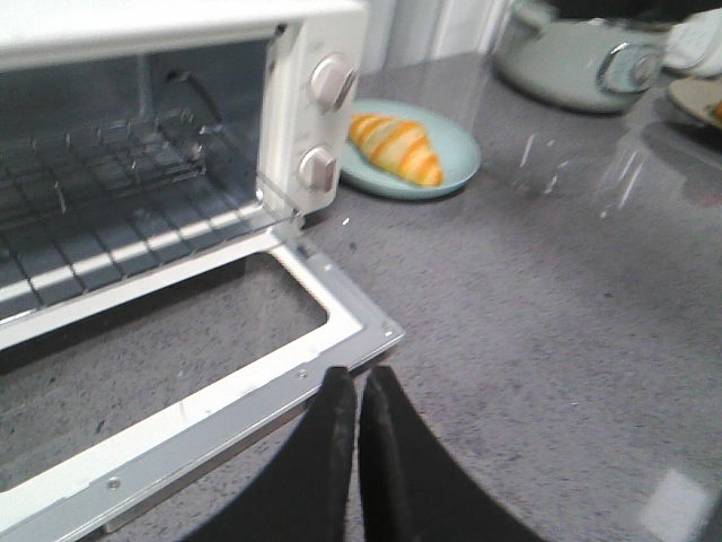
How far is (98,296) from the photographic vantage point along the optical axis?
362 millimetres

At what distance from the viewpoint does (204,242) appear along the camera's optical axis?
1.363 ft

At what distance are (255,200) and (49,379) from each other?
19.2 centimetres

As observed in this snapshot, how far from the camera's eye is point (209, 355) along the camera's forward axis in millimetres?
391

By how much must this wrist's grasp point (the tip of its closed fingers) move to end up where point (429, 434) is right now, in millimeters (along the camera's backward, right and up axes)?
(30, 11, 5)

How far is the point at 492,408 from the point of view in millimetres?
401

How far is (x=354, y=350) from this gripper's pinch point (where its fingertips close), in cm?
26.4

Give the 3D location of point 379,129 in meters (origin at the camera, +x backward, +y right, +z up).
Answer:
(-0.633, 0.020, 0.136)

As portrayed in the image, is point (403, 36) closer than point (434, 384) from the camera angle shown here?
No

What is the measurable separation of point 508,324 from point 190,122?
0.32 metres

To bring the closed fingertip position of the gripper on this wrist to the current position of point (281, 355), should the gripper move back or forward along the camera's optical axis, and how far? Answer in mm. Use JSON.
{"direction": "forward", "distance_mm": 247}

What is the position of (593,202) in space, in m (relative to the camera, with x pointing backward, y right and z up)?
(-0.659, 0.273, 0.054)

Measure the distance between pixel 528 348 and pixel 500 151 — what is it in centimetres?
33.7

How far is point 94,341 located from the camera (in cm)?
38.1

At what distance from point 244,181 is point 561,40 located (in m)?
0.56

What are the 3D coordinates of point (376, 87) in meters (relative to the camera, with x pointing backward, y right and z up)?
(-0.804, 0.021, 0.233)

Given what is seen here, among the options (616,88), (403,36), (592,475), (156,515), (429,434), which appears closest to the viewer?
(429,434)

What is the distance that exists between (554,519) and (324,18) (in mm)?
348

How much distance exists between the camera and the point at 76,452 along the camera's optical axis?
0.32 meters

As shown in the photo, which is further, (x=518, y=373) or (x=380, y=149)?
(x=380, y=149)

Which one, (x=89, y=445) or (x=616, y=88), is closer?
(x=89, y=445)

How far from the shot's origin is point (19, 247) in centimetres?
37.7

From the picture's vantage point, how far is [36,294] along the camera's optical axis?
34.9 cm

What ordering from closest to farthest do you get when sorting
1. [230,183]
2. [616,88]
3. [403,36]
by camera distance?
[230,183] → [616,88] → [403,36]

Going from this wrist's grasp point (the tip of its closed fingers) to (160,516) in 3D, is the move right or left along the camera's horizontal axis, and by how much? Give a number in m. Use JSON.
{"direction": "left", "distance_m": 0.109}

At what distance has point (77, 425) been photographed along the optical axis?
0.33 meters

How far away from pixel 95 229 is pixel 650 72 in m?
0.76
